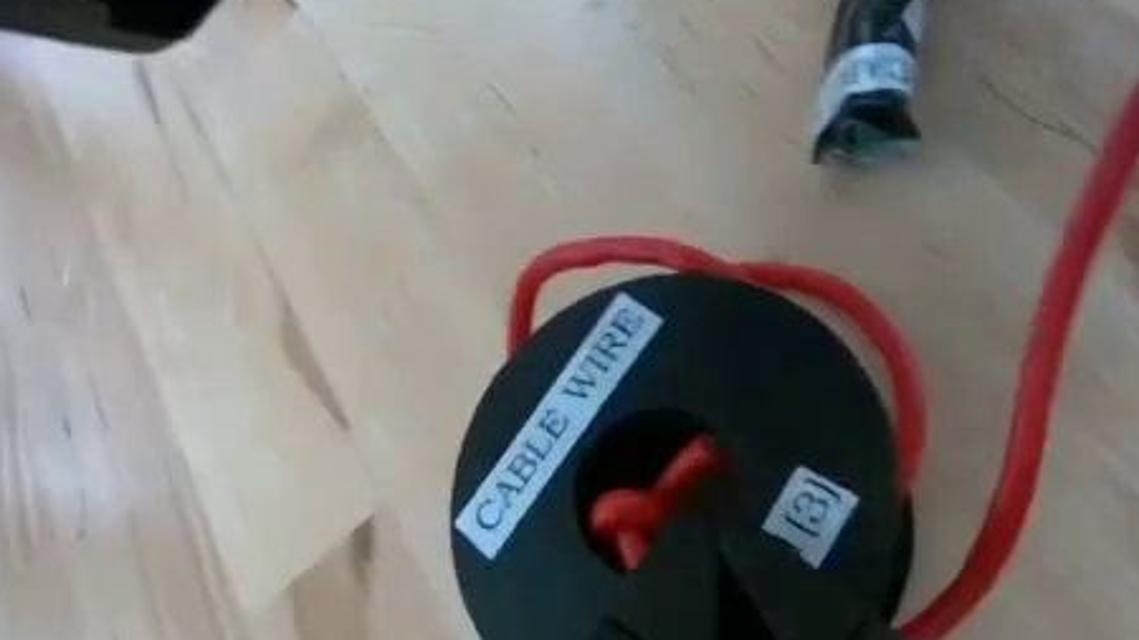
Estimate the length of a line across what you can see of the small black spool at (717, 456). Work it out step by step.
Actual size: about 6.5 cm
Edge pixels: (451, 509), (889, 422)
Size in pixels = sqrt((889 - 451)^2 + (509 - 422)^2) = 447 px
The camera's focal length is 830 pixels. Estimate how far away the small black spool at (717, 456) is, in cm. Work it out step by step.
Depth = focal length * actual size / size in pixels = 830 * 6.5 / 447 = 12.1 cm
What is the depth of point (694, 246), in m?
0.16
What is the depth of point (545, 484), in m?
0.12
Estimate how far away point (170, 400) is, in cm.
20.9
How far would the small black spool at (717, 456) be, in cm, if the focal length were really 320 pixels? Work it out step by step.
Depth = focal length * actual size / size in pixels = 320 * 6.5 / 447 = 4.7 cm
